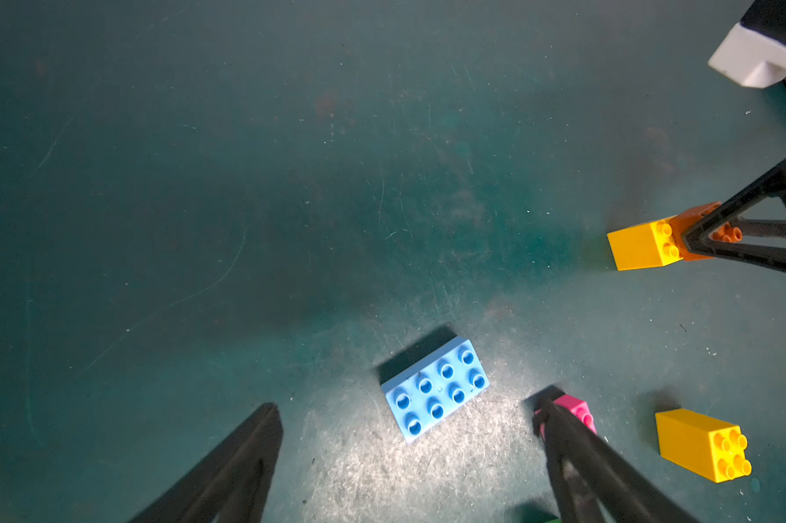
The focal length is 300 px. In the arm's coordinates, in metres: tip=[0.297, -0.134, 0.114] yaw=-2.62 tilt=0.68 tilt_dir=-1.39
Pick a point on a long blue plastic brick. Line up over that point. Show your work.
Long blue plastic brick: pixel (434, 388)
Spot straight below the gripper: (371, 368)
Error right in the picture: about 0.035 m
Error up in the picture: about -0.009 m
Picture right, in the arm's axes = (cos(yaw), sin(yaw)) = (cos(-2.62), sin(-2.62)) = (-0.867, -0.498)
Picture up, in the arm's axes = (-sin(yaw), cos(yaw)) = (0.498, -0.867)
Move = error right * picture right + error up * picture up = 0.035 * (-0.867, -0.498) + (-0.009) * (0.498, -0.867) = (-0.035, -0.010) m
Goal = tip + move = (0.297, -0.134) + (-0.035, -0.010) = (0.262, -0.144) m
Distance to move = sqrt((-0.035)^2 + (-0.010)^2) = 0.036 m
Lined up before moving (within 0.02 m)? 0.036 >= 0.02, so no
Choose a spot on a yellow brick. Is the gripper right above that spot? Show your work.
Yellow brick: pixel (702, 443)
Spot straight below the gripper: (371, 368)
Error right in the picture: about 0.235 m
Error up in the picture: about -0.055 m
Picture right, in the arm's axes = (cos(yaw), sin(yaw)) = (cos(-2.62), sin(-2.62)) = (-0.867, -0.498)
Picture up, in the arm's axes = (-sin(yaw), cos(yaw)) = (0.498, -0.867)
Move = error right * picture right + error up * picture up = 0.235 * (-0.867, -0.498) + (-0.055) * (0.498, -0.867) = (-0.231, -0.069) m
Goal = tip + move = (0.297, -0.134) + (-0.231, -0.069) = (0.066, -0.203) m
Distance to move = sqrt((-0.231)^2 + (-0.069)^2) = 0.241 m
Lined up (within 0.02 m)? 0.241 >= 0.02, so no
